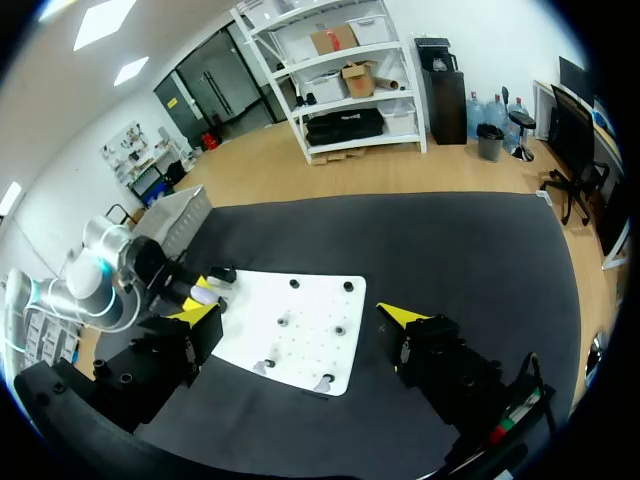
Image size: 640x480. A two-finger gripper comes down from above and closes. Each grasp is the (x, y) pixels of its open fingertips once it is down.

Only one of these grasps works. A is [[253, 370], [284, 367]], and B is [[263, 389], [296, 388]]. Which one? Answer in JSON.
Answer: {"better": "A", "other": "misses"}

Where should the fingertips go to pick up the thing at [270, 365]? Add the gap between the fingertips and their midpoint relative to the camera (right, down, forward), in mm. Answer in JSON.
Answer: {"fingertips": [[267, 351], [271, 386]], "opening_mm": 49, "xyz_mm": [-47, 170, 226]}

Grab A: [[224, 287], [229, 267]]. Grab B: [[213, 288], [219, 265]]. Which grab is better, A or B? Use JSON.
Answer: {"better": "A", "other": "blocked"}

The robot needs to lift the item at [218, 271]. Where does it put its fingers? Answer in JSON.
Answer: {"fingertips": [[223, 287], [242, 269]]}

